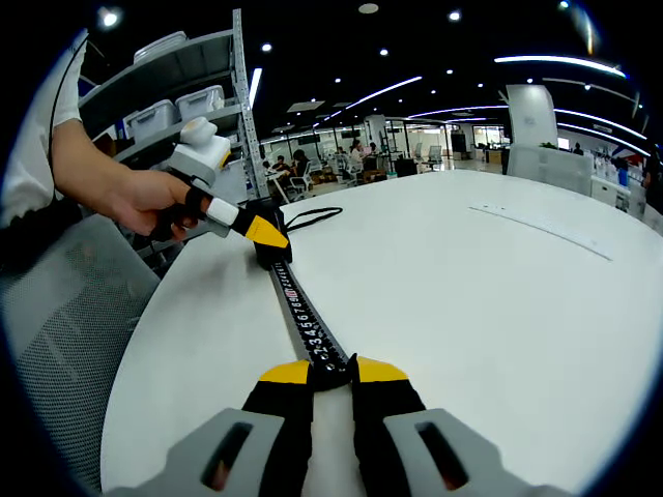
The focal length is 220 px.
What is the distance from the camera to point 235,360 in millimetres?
139

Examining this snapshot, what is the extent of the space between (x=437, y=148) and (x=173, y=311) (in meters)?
6.351

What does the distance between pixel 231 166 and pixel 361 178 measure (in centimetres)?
432.8

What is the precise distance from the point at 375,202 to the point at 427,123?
263.63 inches

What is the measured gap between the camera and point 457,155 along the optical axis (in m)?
5.060

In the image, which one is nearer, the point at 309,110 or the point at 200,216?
the point at 200,216

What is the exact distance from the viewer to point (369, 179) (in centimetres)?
451.6

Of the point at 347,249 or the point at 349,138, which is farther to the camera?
the point at 349,138

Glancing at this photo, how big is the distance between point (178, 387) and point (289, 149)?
611.8cm

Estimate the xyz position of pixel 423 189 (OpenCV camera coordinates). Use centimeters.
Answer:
(23.3, -17.5, 52.9)

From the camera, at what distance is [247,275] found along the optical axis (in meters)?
0.264

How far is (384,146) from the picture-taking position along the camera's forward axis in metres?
5.209

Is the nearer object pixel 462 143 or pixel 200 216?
pixel 200 216

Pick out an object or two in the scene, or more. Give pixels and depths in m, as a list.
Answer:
- blade (301, 312): 0.162 m

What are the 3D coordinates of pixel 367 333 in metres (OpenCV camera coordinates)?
(0.023, 0.055, 0.147)

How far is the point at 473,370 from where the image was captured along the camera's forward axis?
9.8cm

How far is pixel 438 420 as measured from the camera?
48 mm

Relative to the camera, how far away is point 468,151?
501.4 centimetres
